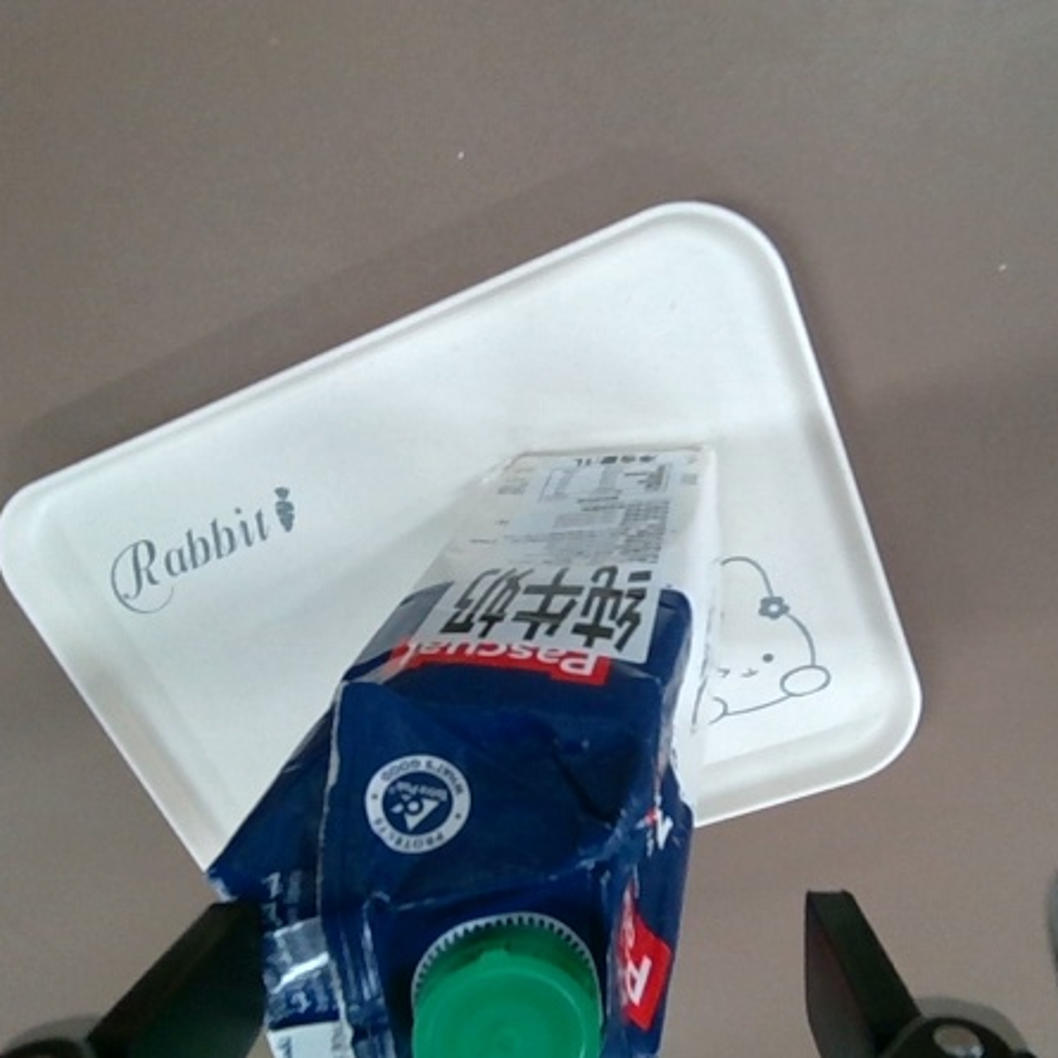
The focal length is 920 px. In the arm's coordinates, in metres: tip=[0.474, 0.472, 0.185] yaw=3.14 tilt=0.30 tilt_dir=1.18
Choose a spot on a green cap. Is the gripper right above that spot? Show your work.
Green cap: at (507, 1030)
Going straight down, the gripper lands at: (534, 909)
Offset right in the picture ~ 0.003 m
Offset up in the picture ~ 0.014 m (measured parallel to the ground, though from here the point appears below the landing spot)
Picture right, in the arm's axes = (cos(yaw), sin(yaw)) = (cos(3.14), sin(3.14)) = (-1.000, 0.002)
Picture up, in the arm's axes = (-sin(yaw), cos(yaw)) = (-0.002, -1.000)
Move = offset right * picture right + offset up * picture up = 0.003 * (-1.000, 0.002) + 0.014 * (-0.002, -1.000) = (-0.003, -0.014) m
Target = tip + move = (0.474, 0.472) + (-0.003, -0.014) = (0.471, 0.458) m
Distance to move = sqrt((-0.003)**2 + (-0.014)**2) = 0.014 m
Lined up (within 0.02 m)? 0.014 < 0.02, so yes
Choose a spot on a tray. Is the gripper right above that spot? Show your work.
Tray: at (307, 498)
Going straight down, the gripper lands at: (534, 909)
Offset right in the picture ~ -0.112 m
Offset up in the picture ~ 0.018 m
Picture right, in the arm's axes = (cos(yaw), sin(yaw)) = (cos(3.14), sin(3.14)) = (-1.000, 0.002)
Picture up, in the arm's axes = (-sin(yaw), cos(yaw)) = (-0.002, -1.000)
Move = offset right * picture right + offset up * picture up = -0.112 * (-1.000, 0.002) + 0.018 * (-0.002, -1.000) = (0.112, -0.018) m
Target = tip + move = (0.474, 0.472) + (0.112, -0.018) = (0.586, 0.454) m
Distance to move = sqrt(0.112**2 + (-0.018)**2) = 0.113 m
Lined up (within 0.02 m)? 0.113 >= 0.02, so no
